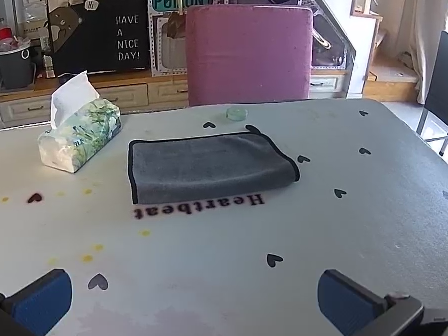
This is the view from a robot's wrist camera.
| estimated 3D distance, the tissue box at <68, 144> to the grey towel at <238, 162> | 0.324 metres |
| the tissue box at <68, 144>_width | 0.089 metres |
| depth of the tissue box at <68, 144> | 0.665 metres |
